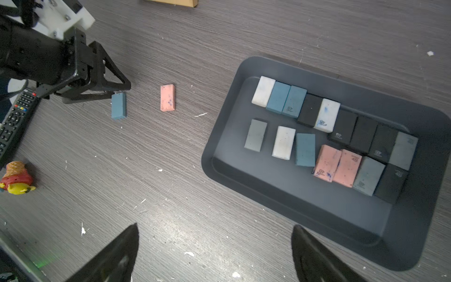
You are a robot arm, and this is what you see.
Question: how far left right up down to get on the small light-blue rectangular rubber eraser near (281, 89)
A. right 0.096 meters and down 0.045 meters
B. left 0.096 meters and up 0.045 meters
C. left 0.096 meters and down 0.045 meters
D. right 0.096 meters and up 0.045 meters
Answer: D. right 0.096 meters and up 0.045 meters

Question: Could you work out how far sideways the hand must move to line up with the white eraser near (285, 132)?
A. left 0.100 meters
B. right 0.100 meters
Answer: B. right 0.100 meters

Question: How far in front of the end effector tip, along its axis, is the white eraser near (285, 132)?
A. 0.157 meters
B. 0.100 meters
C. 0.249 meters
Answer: A. 0.157 meters

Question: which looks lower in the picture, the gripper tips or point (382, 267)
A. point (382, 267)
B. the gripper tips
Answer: A. point (382, 267)

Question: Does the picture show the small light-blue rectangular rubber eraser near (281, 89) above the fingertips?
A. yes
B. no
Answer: A. yes

